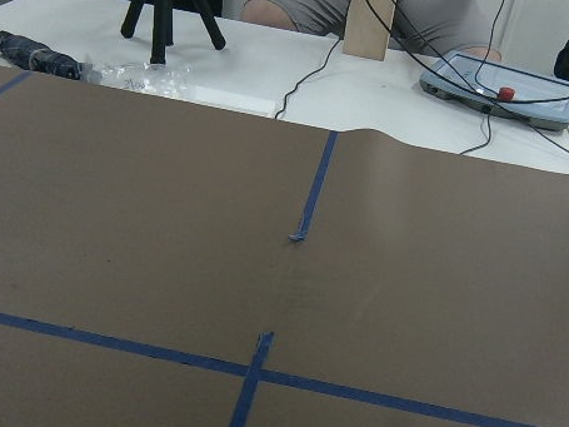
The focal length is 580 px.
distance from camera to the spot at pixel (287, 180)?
0.623 m

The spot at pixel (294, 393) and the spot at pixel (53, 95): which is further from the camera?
The spot at pixel (53, 95)

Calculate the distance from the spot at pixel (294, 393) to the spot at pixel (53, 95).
0.519 m

